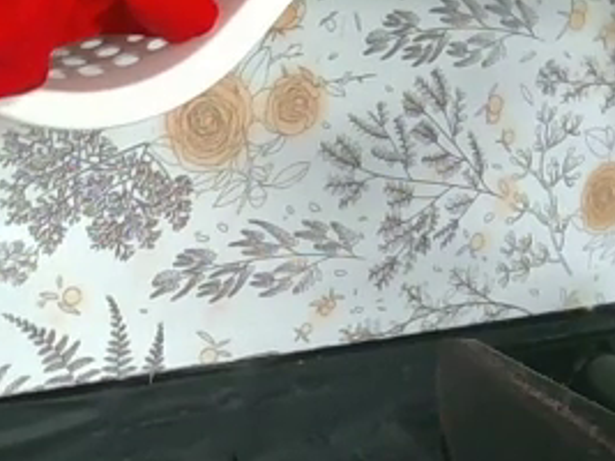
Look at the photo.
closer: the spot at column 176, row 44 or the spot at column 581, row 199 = the spot at column 176, row 44
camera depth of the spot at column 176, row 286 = 37.8cm
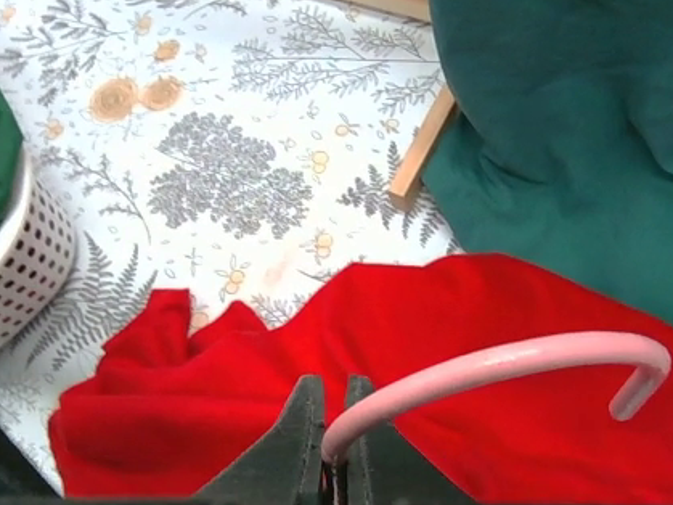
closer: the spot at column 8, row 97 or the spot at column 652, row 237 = the spot at column 652, row 237
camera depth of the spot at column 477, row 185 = 37.6cm
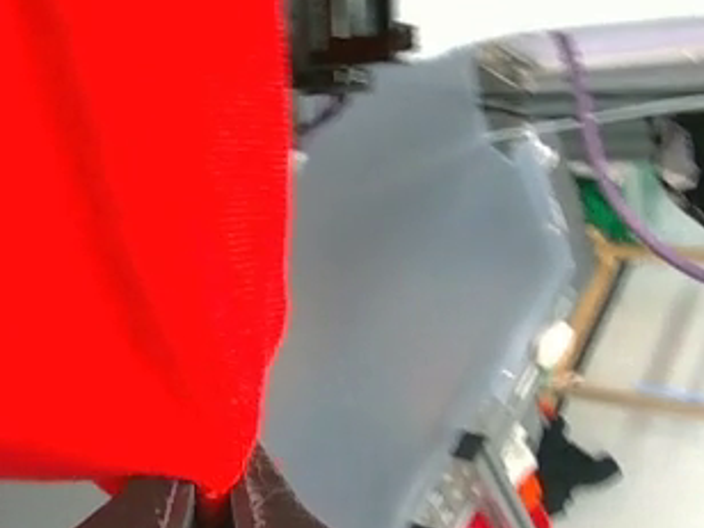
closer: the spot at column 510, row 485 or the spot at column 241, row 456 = the spot at column 241, row 456
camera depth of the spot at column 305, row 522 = 9.8cm
